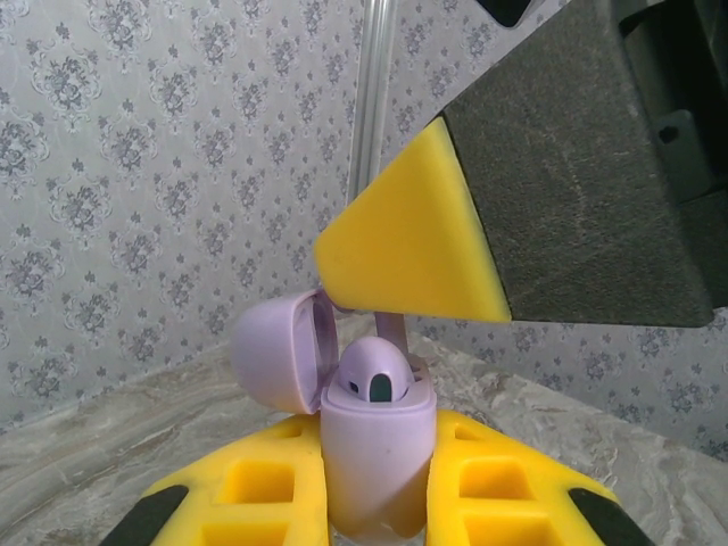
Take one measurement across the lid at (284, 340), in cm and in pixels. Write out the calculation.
Actual span ≈ 2.0 cm
Endpoints: (284, 297), (284, 411)
Apparent span = 411 − 297 = 114 px
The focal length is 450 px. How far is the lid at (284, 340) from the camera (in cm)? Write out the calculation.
Distance from the camera = focal length × actual span / apparent span = 450 × 2.0 / 114 = 7.9 cm
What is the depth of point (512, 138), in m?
0.07
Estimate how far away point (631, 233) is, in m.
0.06
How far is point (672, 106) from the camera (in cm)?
6.1
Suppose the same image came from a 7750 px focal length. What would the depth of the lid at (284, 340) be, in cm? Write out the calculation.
Distance from the camera = focal length × actual span / apparent span = 7750 × 2.0 / 114 = 136.0 cm
